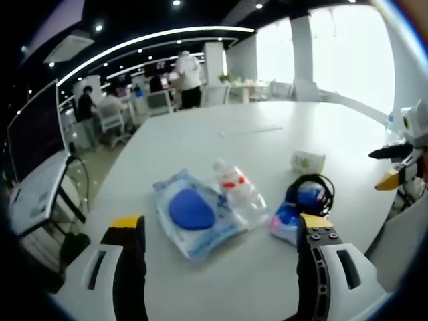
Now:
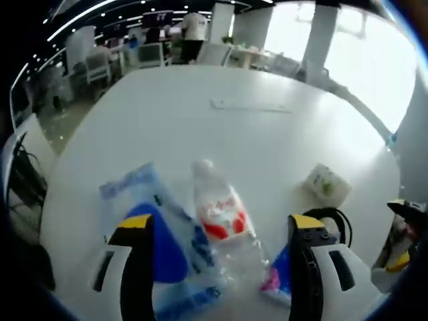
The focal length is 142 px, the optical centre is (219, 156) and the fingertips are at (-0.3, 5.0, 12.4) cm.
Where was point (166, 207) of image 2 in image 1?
[199, 189]
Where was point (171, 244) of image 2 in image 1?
[204, 207]
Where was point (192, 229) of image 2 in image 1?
[217, 197]
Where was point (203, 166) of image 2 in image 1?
[219, 162]
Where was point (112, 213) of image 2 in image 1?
[164, 197]
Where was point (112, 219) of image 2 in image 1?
[164, 200]
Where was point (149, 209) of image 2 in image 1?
[188, 192]
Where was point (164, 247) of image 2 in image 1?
[199, 210]
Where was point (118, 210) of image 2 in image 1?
[168, 195]
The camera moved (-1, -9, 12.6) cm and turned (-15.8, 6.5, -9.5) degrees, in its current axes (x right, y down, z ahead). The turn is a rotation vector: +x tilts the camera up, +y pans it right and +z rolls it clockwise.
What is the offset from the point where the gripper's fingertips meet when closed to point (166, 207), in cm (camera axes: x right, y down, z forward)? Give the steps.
Match in image 1: (199, 189)
Lens distortion: too large to triangulate
Depth by eye ≈ 16.9 cm
Right of the camera ≈ -7.0 cm
Down from the camera ≈ 6.7 cm
Offset = (right, down, depth) - fingertips = (-7.0, 6.7, 16.9) - (-0.3, 5.0, 12.4) = (-6.7, 1.7, 4.5) cm
Is that point where the fingertips would close? no
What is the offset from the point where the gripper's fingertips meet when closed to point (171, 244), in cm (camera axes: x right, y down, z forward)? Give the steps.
Match in image 1: (204, 207)
Lens distortion: too large to triangulate
Depth by eye ≈ 13.6 cm
Right of the camera ≈ -5.6 cm
Down from the camera ≈ 10.2 cm
Offset = (right, down, depth) - fingertips = (-5.6, 10.2, 13.6) - (-0.3, 5.0, 12.4) = (-5.3, 5.2, 1.2) cm
Is that point where the fingertips would close? no
